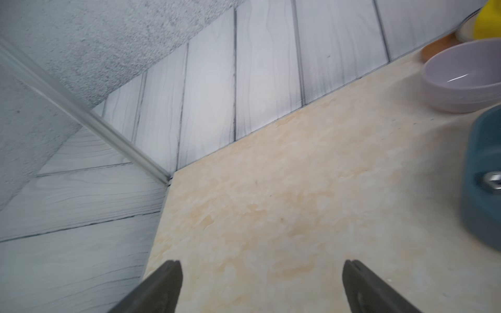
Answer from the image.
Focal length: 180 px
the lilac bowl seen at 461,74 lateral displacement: 33.6 centimetres to the right
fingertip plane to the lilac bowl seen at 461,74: 25.6 centimetres
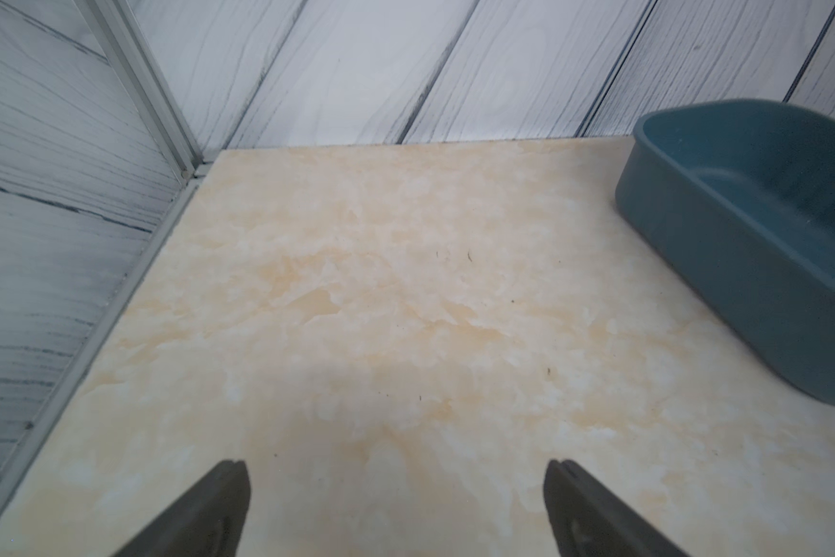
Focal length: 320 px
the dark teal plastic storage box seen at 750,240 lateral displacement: 22.4 centimetres to the right
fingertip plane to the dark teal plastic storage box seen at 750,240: 12.6 centimetres
